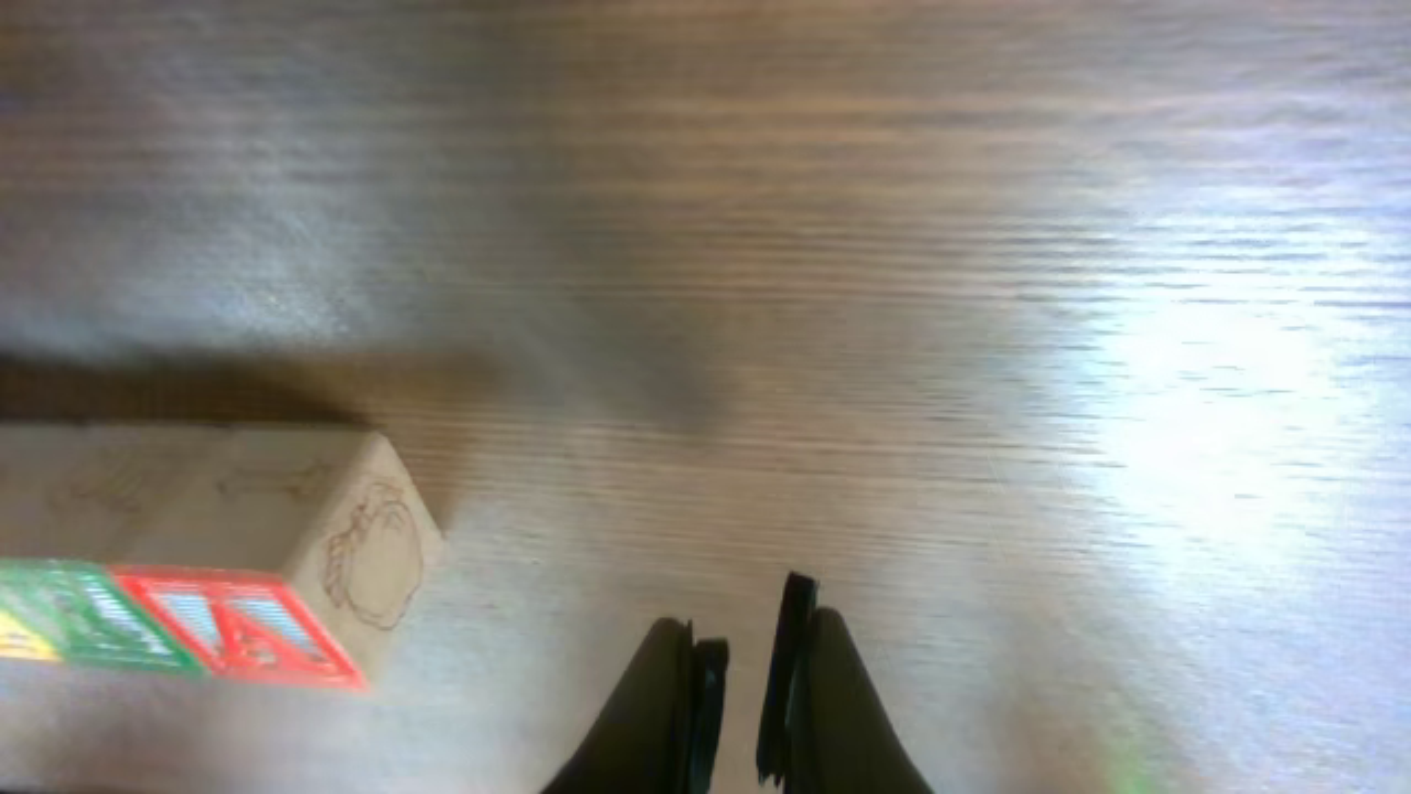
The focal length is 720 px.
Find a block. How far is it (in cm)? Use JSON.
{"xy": [223, 548], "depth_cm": 10.2}
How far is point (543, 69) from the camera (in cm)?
7.7
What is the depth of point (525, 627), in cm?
15.9
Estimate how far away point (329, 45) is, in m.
0.078
